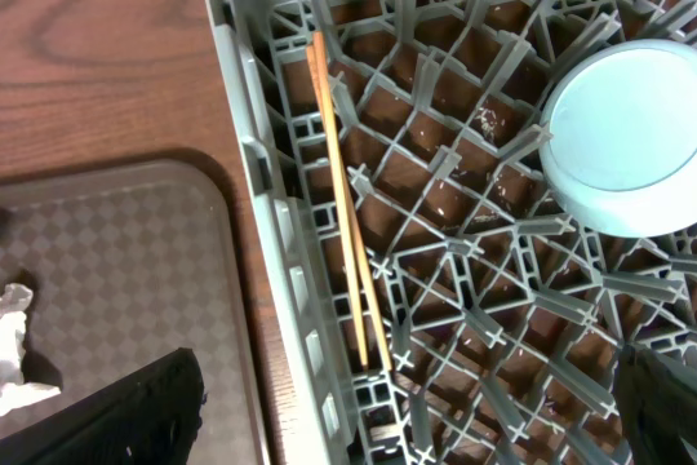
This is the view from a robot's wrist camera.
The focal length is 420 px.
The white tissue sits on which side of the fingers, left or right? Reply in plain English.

For the white tissue, it's left.

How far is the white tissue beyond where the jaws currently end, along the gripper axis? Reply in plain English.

Looks like 0.151 m.

